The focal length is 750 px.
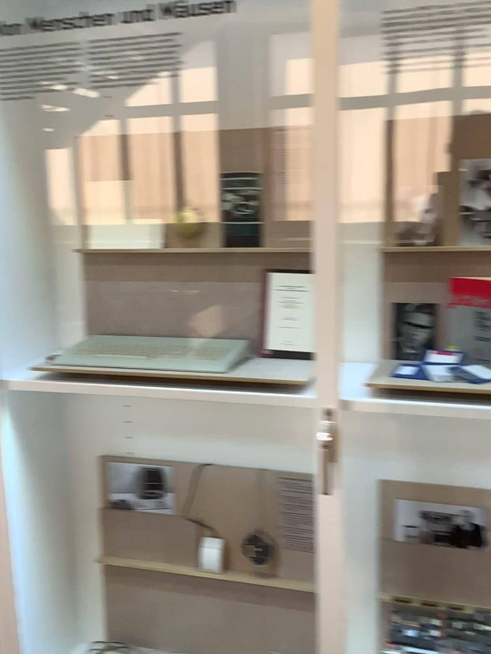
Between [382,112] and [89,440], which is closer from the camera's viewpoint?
[382,112]

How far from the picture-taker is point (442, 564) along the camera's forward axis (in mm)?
2020

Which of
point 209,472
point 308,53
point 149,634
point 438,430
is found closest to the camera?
point 308,53

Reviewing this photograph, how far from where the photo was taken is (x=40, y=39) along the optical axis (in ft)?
6.75

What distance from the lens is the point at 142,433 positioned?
7.28 feet

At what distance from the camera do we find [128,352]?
1.99m

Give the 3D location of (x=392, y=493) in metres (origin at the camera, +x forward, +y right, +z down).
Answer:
(2.04, 0.40, 0.45)

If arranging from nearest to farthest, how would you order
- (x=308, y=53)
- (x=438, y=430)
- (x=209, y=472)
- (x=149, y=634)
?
(x=308, y=53) < (x=438, y=430) < (x=209, y=472) < (x=149, y=634)

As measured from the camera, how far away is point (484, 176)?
1.80 m

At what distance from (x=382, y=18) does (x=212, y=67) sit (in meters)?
0.45

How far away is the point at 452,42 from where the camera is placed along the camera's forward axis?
1.55 metres

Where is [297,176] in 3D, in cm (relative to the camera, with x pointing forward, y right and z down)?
(190, 13, -38)

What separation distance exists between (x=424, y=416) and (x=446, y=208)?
1.67 ft

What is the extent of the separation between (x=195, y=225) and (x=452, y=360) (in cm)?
75

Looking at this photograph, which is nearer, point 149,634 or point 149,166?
point 149,166

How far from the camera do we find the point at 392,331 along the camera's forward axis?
1.93 meters

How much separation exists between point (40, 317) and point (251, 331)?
66 centimetres

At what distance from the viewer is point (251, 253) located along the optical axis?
1.98 metres

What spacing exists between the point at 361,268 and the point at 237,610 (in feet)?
3.50

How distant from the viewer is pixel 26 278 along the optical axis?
84.0 inches

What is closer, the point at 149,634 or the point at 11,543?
the point at 11,543

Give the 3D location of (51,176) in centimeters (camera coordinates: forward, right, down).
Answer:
(212, -56, -43)

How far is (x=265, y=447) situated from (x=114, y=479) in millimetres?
509
